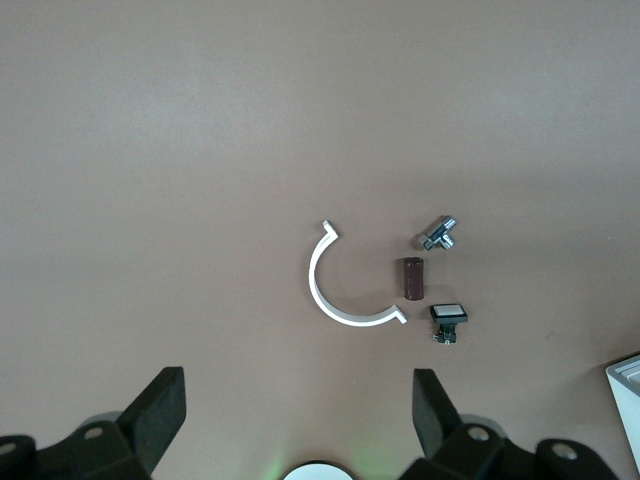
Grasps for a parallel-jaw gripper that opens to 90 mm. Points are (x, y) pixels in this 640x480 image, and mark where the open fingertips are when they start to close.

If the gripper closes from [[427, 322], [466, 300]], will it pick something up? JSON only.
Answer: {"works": true}

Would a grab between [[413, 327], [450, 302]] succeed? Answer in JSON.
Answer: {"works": false, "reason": "slips"}

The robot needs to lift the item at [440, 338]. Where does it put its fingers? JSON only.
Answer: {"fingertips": [[419, 320], [473, 308]]}

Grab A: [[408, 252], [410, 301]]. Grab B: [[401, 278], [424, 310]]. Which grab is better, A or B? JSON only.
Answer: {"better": "A", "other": "finger_hits_object"}

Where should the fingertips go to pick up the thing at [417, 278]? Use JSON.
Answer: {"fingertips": [[397, 278], [426, 276]]}

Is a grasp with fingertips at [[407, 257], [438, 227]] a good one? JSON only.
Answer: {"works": false, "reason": "finger_hits_object"}

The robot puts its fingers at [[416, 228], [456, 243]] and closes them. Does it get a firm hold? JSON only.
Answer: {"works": true}

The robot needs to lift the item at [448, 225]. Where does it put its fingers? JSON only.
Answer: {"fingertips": [[428, 221], [451, 249]]}

